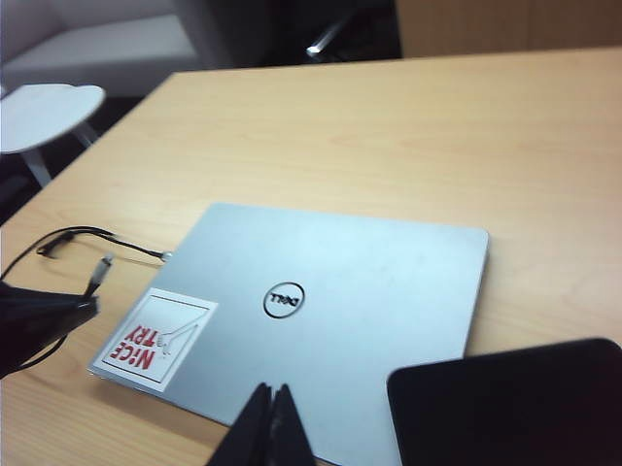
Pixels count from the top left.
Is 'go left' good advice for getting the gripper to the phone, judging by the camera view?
no

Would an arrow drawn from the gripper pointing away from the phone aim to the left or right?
left

